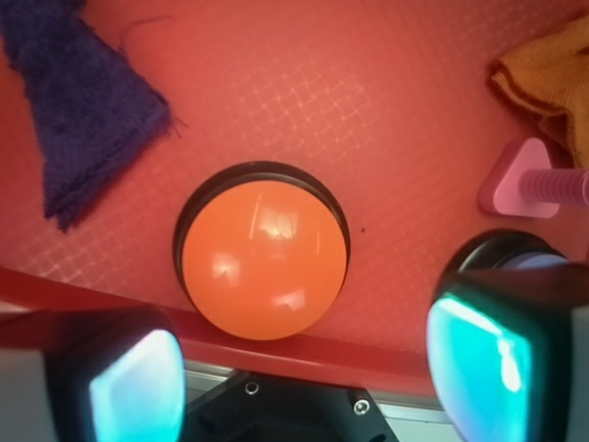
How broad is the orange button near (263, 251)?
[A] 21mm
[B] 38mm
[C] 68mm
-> [C] 68mm
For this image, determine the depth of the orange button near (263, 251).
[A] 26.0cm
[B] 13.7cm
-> [B] 13.7cm
